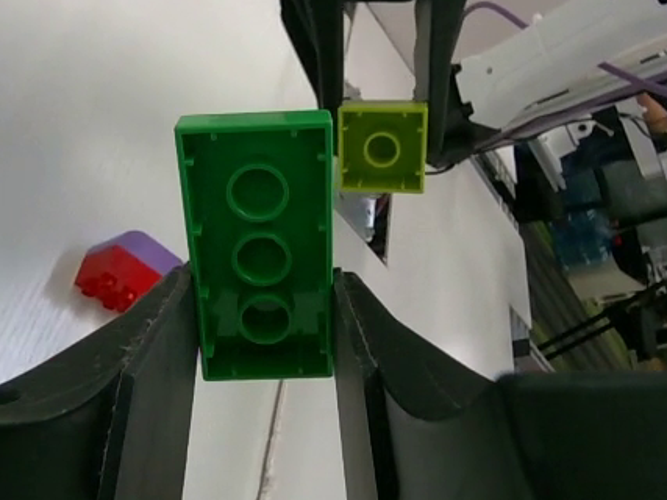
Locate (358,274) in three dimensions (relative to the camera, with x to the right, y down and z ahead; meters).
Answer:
(0.025, 0.024, 0.640)

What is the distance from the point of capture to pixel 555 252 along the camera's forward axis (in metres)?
4.82

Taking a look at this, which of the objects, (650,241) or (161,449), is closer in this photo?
(161,449)

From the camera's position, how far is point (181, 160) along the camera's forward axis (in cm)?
12.4

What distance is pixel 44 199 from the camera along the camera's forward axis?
0.35 metres

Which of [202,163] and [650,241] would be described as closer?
[202,163]

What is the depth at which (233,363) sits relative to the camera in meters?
0.15

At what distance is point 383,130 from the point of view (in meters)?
0.22

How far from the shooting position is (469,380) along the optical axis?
0.274ft

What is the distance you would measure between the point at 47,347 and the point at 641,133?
36.10 inches

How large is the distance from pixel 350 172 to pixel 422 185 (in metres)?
0.03

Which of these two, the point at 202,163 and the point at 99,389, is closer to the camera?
the point at 99,389

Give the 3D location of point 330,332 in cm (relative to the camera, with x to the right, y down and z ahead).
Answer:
(-0.1, 1.9, 14.8)

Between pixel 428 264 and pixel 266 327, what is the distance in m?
0.67

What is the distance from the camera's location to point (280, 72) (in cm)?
62.9

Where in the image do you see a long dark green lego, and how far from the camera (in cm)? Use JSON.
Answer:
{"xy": [256, 247], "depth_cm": 13.9}

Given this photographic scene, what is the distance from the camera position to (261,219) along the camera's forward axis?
0.13 meters
